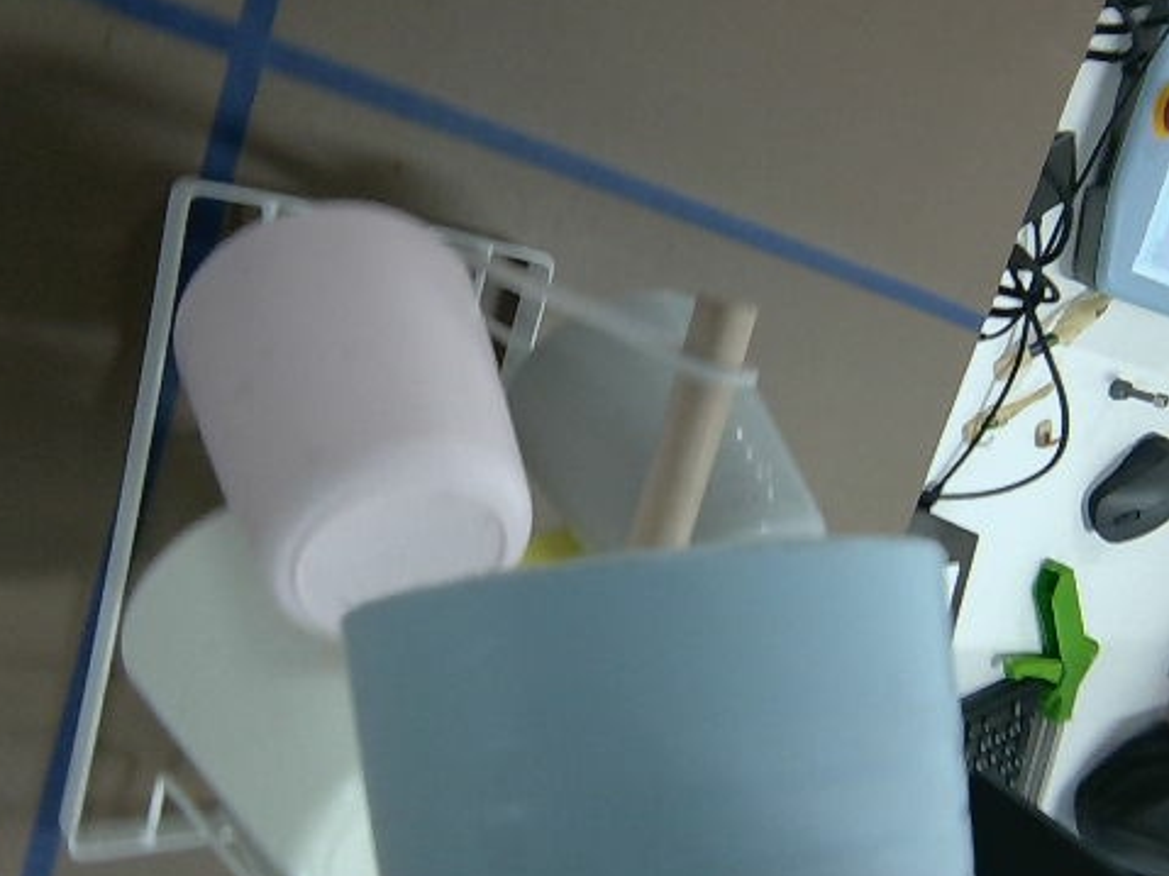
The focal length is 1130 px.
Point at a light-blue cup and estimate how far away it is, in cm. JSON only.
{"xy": [665, 779], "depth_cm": 10.1}
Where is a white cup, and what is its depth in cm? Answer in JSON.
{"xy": [333, 352], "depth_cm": 22.8}
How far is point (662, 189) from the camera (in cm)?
43.5
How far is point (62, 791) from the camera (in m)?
0.405
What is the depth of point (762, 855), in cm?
10.1
